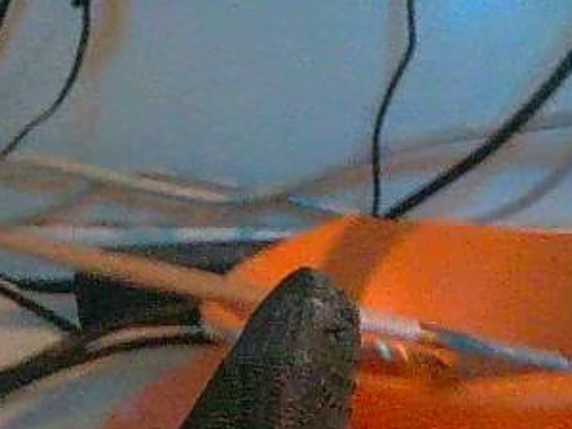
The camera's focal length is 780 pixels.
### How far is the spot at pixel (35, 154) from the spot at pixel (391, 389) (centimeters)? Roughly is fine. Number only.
34

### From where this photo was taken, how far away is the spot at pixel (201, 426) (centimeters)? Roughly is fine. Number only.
7

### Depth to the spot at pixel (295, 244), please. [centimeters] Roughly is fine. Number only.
34

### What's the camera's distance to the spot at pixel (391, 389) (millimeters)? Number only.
201

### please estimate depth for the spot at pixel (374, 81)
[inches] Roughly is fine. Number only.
17

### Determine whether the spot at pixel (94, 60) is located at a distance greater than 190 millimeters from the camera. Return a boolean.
True

